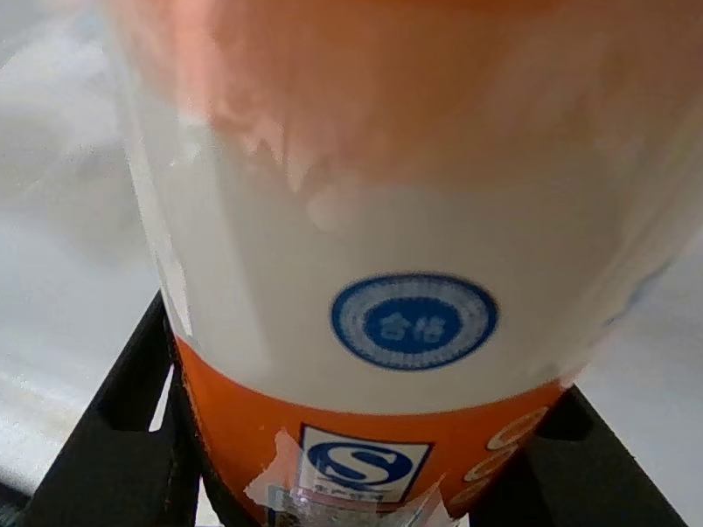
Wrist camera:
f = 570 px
Not the pixel distance, the real one: how far is the surface at (684, 457) from the surface at (639, 406) (mm)? A rough figure will do. Answer in JSON. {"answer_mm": 40}
what depth is the surface at (615, 375) at
[mm] A rough figure will do. Answer in JSON. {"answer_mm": 278}
How far is the surface at (633, 362) from where the picture was taken (mm)? A rough figure will do. Answer in JSON. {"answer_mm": 270}
Distance of the surface at (655, 440) from the lens (mm)? A rough figure will do. Answer in JSON. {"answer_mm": 296}
Work out how far the surface at (684, 457) is from the camera's viewpoint. [mm] A rough figure will do. Answer in JSON. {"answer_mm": 298}
From the surface at (655, 440), how far is the surface at (615, 375) (mm)? A rough figure will do. Answer in JSON. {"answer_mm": 48}
